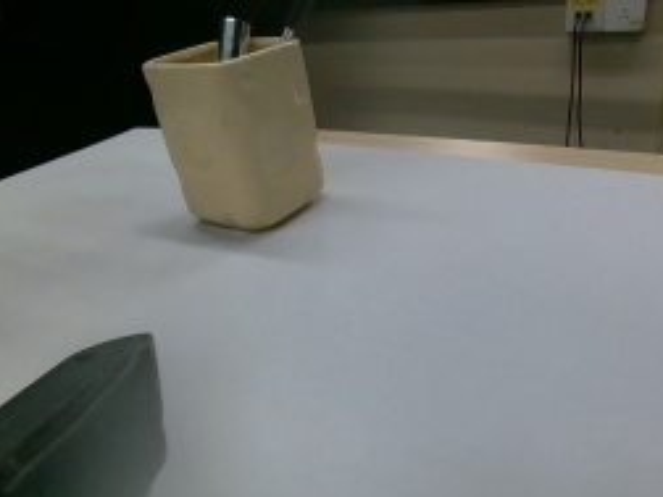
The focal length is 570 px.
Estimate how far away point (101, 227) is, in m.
0.426
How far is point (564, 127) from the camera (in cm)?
147.2
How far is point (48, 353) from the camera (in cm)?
29.1
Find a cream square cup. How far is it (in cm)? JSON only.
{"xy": [232, 106], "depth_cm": 33.4}
